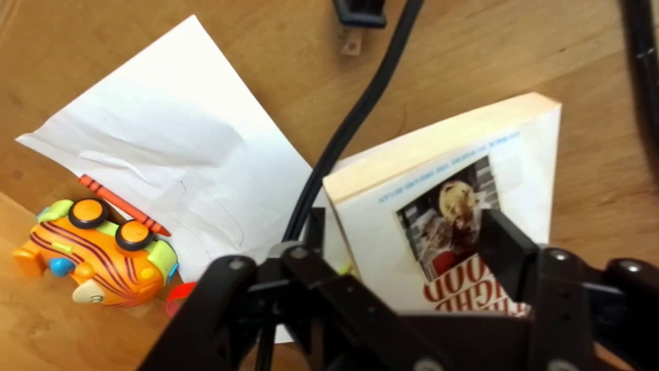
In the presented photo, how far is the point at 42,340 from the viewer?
14.74 inches

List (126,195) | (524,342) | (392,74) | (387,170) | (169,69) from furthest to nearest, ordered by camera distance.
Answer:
(126,195) > (169,69) > (392,74) > (387,170) > (524,342)

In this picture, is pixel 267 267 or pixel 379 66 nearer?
pixel 267 267

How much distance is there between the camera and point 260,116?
0.22 metres

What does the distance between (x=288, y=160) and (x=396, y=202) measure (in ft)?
0.33

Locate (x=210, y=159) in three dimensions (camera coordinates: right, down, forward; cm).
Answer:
(-8.1, -1.8, 25.2)

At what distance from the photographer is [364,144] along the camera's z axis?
0.709 feet

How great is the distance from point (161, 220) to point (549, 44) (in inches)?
12.24

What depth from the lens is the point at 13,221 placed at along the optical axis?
0.39 meters

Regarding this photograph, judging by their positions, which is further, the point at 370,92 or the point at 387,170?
the point at 370,92

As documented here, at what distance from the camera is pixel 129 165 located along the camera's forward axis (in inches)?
11.21

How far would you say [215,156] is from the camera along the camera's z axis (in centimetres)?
24.9

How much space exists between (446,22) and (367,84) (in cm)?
4.6

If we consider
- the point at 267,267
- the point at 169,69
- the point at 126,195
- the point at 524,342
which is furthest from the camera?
the point at 126,195

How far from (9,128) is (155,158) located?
0.458 ft

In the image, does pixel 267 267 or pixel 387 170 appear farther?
pixel 387 170

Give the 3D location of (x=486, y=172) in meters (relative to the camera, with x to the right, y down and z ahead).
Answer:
(0.063, -0.006, 0.155)

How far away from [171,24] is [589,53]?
0.636ft

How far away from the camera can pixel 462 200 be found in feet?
0.52

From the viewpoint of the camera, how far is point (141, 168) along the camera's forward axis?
28.3 cm

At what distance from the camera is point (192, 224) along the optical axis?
319 millimetres

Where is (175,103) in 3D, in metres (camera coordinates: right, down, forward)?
(-0.092, -0.049, 0.221)

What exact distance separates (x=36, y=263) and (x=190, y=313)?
12.70 inches
